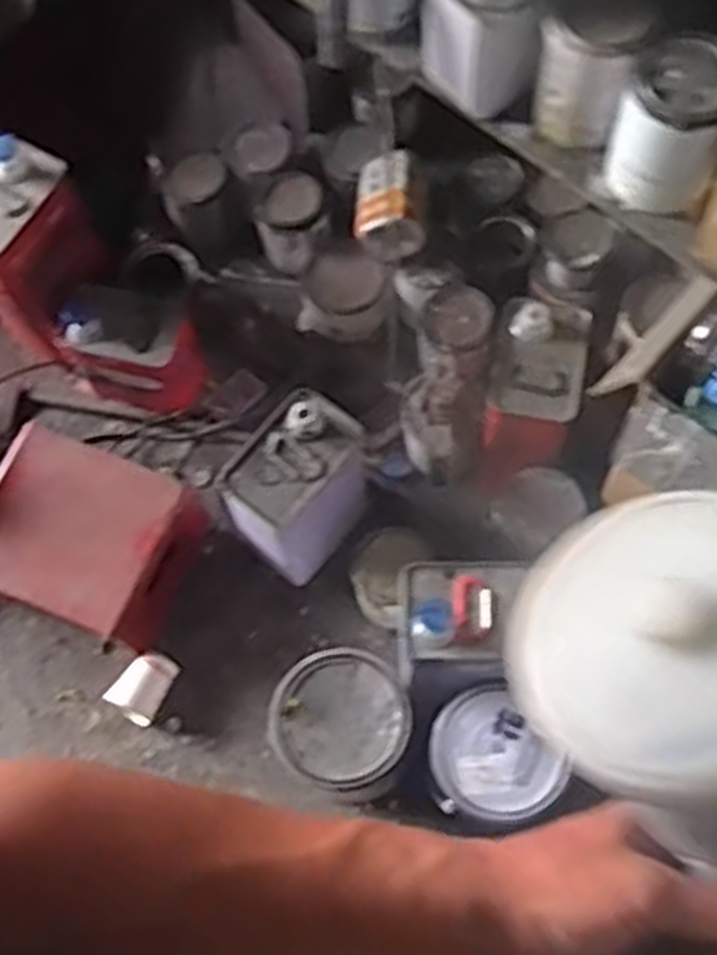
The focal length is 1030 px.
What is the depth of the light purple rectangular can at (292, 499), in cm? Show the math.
Edges: (356, 420), (251, 545)
Physical size ≈ 22.0 cm
Apparent size = √((356 - 251)² + (545 - 420)²) = 163 px
Depth = focal length · physical size / apparent size = 1030 · 22.0 / 163 = 139.0 cm
